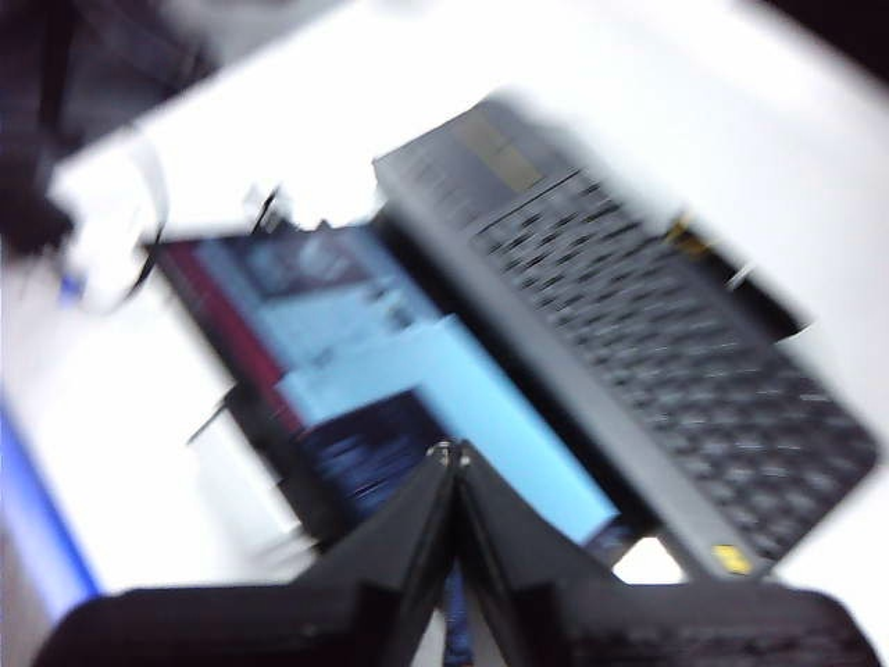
**Question:** What's the camera depth reading for the laptop at pixel x=557, y=349? Roughly is fine. Tell me briefly.
**Answer:** 15 inches from the camera.

**Question:** Where does the laptop at pixel x=557, y=349 sit, left or right, with respect to the gripper? Tell me briefly.
**Answer:** The answer is right.

